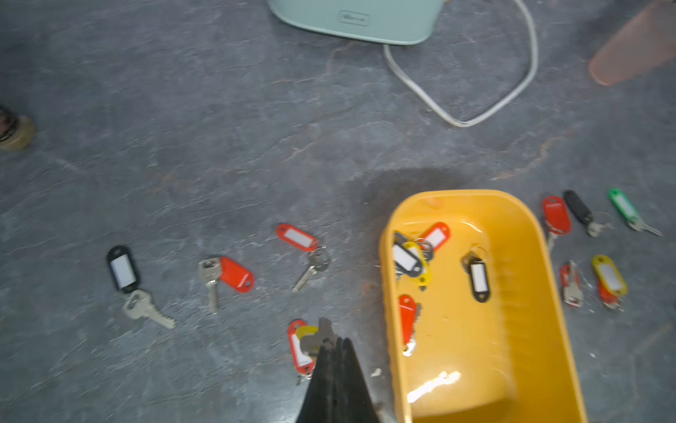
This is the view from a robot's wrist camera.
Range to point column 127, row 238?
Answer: I'd say 249 millimetres.
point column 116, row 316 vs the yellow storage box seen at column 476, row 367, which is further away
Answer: The farther one is the yellow storage box seen at column 476, row 367.
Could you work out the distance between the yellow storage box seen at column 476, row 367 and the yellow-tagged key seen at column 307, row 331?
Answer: Looks like 193 millimetres.
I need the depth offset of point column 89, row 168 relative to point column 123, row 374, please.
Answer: It's 35 millimetres farther away.
